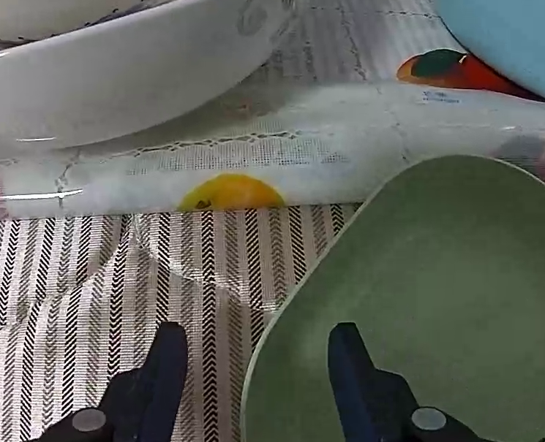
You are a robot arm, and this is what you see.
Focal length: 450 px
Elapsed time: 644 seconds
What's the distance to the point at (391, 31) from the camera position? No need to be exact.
Its depth is about 23 cm.

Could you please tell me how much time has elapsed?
644 seconds

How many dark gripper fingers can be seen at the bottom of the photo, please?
There are two dark gripper fingers.

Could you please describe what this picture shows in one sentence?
A robot gripper's two dark fingers are over a green plate and a surface with a black-and-white zigzag pattern, with a white dish and part of a light-blue object near a fruit-printed plastic covering behind.

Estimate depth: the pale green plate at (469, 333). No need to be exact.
About 14 cm.

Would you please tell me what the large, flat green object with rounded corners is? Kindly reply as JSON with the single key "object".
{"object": "plate"}

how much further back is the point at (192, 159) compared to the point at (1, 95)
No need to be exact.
Roughly 5 cm.

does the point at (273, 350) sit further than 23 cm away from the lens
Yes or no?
no

